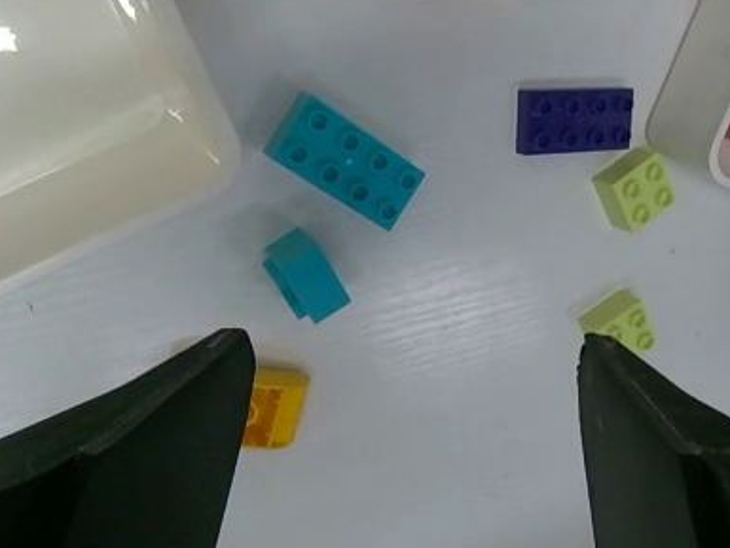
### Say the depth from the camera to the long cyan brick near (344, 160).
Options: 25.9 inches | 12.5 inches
12.5 inches

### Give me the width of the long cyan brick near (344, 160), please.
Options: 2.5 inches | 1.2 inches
1.2 inches

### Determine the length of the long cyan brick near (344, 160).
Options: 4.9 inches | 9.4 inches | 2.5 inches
2.5 inches

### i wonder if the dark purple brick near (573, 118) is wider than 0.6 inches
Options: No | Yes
Yes

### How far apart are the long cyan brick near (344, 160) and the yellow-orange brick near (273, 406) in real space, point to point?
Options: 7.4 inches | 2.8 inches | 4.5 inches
4.5 inches

